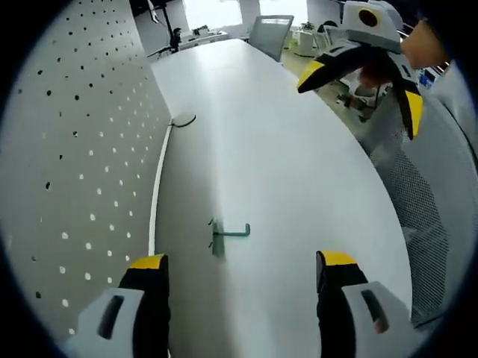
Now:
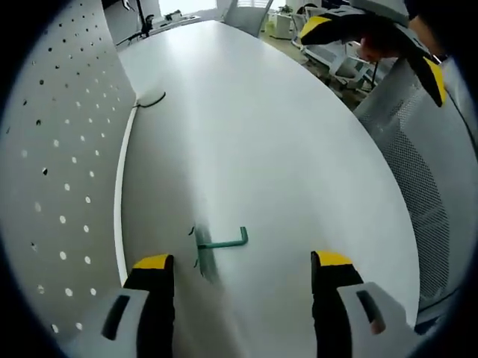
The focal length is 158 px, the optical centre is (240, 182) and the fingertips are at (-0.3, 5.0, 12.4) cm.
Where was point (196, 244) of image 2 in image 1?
[212, 231]
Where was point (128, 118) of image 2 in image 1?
[164, 135]
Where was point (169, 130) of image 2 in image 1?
[199, 149]
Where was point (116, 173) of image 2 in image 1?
[154, 186]
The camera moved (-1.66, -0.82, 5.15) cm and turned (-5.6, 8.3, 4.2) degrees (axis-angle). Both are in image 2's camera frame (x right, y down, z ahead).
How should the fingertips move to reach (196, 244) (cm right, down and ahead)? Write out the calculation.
Same point in image 1: (212, 231)
Lens distortion: too large to triangulate
Depth ≈ 12.3 cm
Right of the camera ≈ -3.8 cm
Down from the camera ≈ 5.2 cm
Offset = (right, down, depth) - fingertips = (-3.8, 5.2, 12.3) - (-0.3, 5.0, 12.4) = (-3.5, 0.2, -0.1) cm
Would closing now pinch that exact spot? maybe
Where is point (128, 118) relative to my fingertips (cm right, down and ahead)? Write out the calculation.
Same point in image 1: (164, 135)
Lens distortion: too large to triangulate
Depth ≈ 18.2 cm
Right of the camera ≈ -17.3 cm
Down from the camera ≈ -9.7 cm
Offset = (right, down, depth) - fingertips = (-17.3, -9.7, 18.2) - (-0.3, 5.0, 12.4) = (-17.0, -14.7, 5.8) cm
Would closing now pinch that exact spot? no
